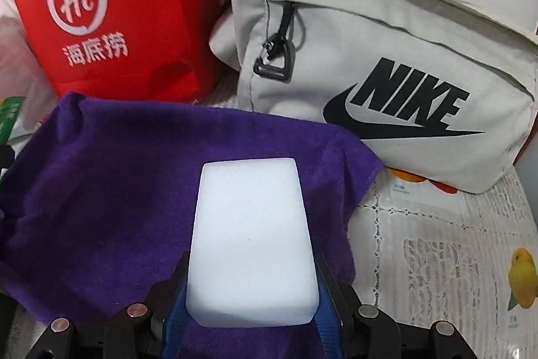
Since the purple cloth located at (98, 198) won't move, the white sponge block located at (251, 259) must go to the left in the image to meet it.
the depth move for the purple cloth located at (98, 198) to reach the white sponge block located at (251, 259), relative to the camera, is closer
The way the white sponge block located at (251, 259) must go, vertically in the frame, to land at the purple cloth located at (98, 198) is up.
